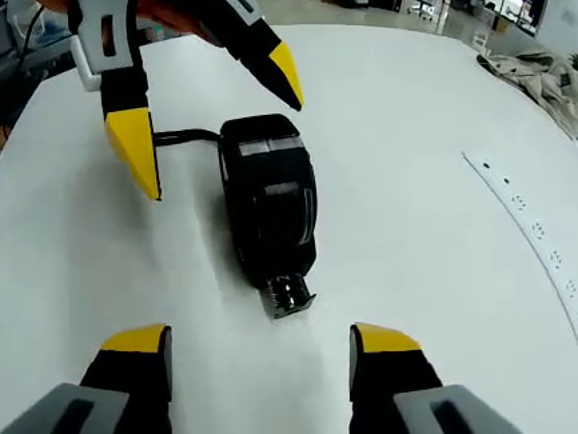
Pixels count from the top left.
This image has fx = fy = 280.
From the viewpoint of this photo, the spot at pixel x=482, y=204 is 24 centimetres away.
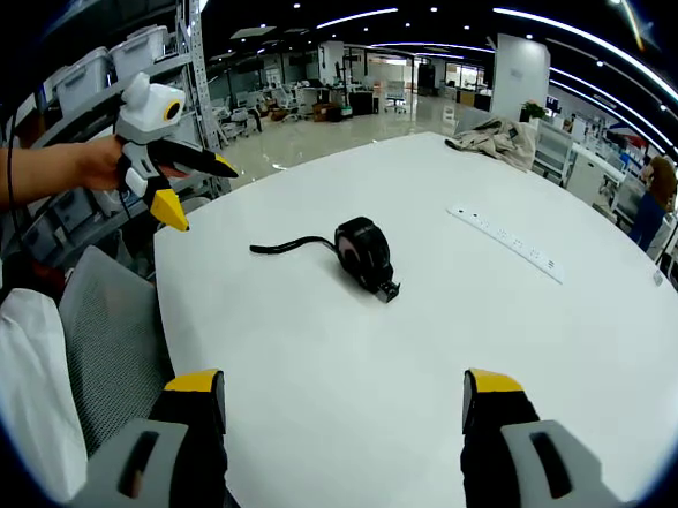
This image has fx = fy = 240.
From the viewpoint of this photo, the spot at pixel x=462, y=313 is 30 centimetres away.
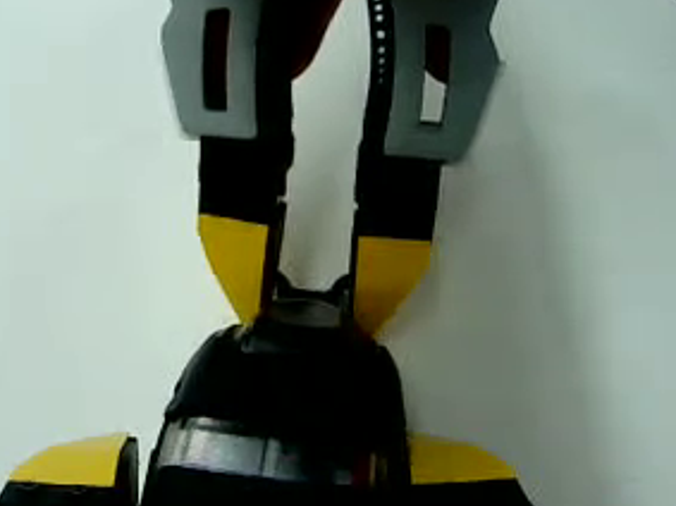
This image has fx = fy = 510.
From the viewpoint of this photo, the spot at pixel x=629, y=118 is 23 centimetres away.
